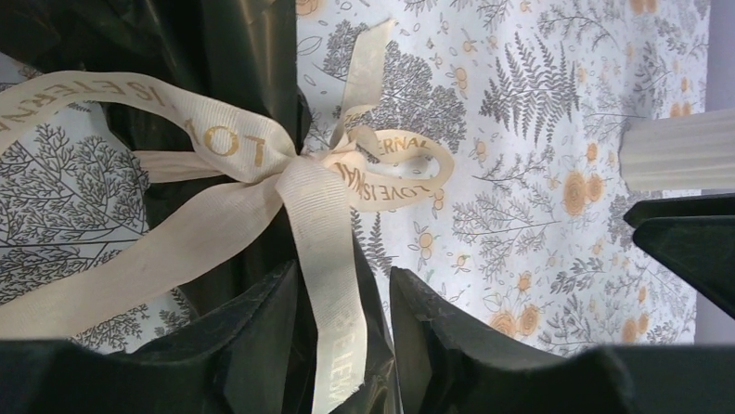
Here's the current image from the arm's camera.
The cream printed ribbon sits 4cm from the gripper's fingertips.
